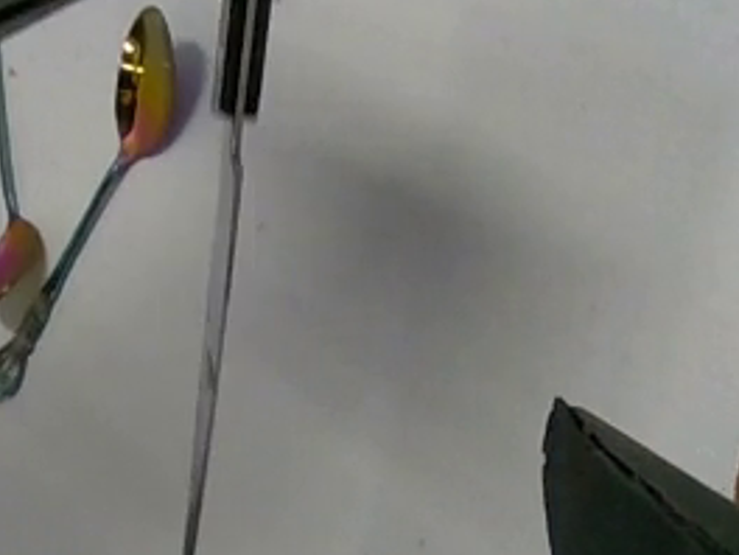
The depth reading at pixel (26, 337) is 20 inches.
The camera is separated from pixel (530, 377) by 15 inches.
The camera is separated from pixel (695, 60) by 14 inches.
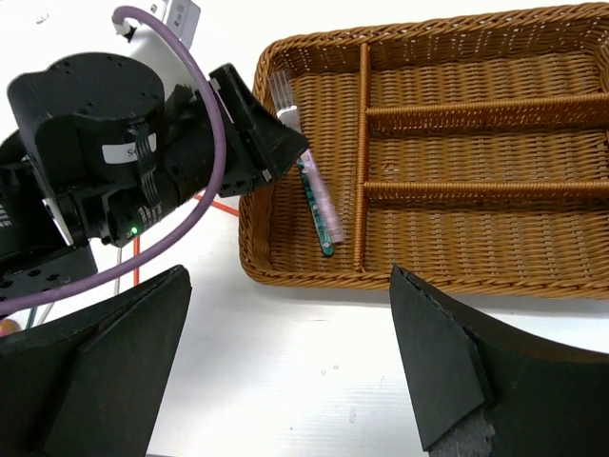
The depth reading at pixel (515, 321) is 15 inches.
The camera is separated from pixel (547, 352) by 3 inches.
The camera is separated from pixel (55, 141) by 7 inches.
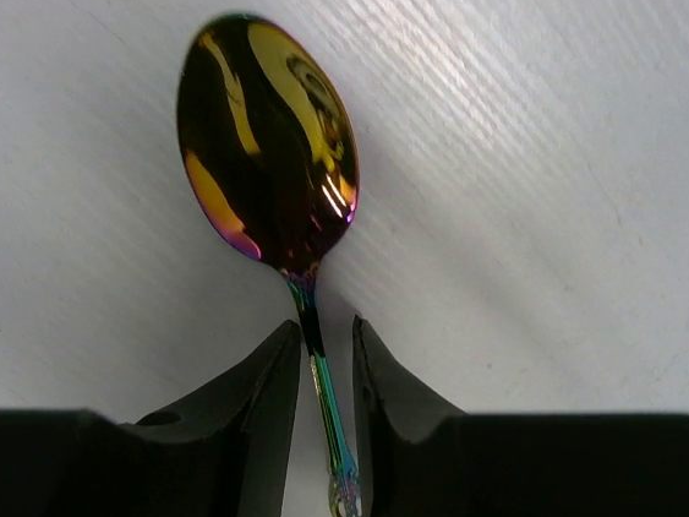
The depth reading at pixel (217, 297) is 6 inches.
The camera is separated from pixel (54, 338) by 6 inches.
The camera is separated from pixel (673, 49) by 5 inches.
